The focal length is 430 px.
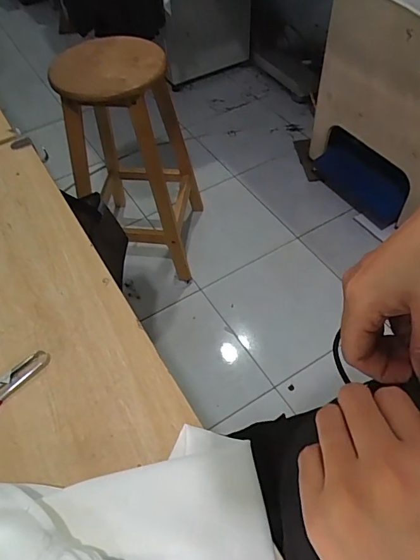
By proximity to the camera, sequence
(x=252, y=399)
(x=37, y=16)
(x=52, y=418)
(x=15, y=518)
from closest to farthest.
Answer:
(x=15, y=518) → (x=52, y=418) → (x=252, y=399) → (x=37, y=16)

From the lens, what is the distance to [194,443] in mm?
343

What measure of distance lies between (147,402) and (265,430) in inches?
6.32

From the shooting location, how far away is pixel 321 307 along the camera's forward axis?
136.3 cm

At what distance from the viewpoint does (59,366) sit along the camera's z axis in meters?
0.400

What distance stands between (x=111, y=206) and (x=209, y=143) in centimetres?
47.2

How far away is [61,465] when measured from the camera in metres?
0.348

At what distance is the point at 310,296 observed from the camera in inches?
54.33

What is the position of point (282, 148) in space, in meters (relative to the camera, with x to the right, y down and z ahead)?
(0.292, -0.529, 1.737)

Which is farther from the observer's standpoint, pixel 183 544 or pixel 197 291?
pixel 197 291

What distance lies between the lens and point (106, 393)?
38.4cm

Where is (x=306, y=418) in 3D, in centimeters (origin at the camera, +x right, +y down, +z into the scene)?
(10.5, 15.1, 47.0)

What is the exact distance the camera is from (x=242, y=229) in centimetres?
148.8

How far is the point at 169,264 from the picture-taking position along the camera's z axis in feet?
4.712

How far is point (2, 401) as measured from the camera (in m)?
0.379

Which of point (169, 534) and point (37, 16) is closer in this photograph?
point (169, 534)

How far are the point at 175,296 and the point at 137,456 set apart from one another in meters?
1.035

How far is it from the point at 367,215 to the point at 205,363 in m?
0.789

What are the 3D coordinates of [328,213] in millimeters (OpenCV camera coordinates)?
(422, -238, 1537)

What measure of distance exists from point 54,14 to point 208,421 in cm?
211.9

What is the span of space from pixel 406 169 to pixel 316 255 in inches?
14.67

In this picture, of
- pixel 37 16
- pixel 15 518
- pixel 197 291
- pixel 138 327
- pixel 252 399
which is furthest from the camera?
pixel 37 16

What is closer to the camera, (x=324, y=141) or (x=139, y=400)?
(x=139, y=400)
